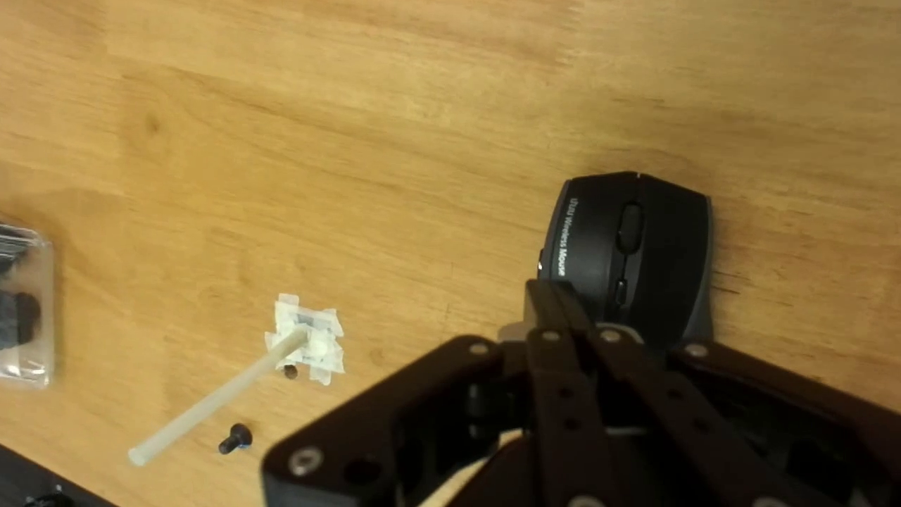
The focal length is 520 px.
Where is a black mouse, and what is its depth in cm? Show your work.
Position in the image: (630, 233)
Opposite edges: (549, 229), (709, 280)
Size in the image = sqrt((709 - 549)^2 + (280 - 229)^2) = 168 px
Physical size ≈ 6.0 cm
Depth = focal length * physical size / size in the image = 520 * 6.0 / 168 = 18.6 cm
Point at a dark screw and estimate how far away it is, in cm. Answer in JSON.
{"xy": [239, 439], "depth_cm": 30.5}
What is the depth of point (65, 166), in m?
0.314
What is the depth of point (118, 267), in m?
0.317
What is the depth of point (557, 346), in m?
0.123
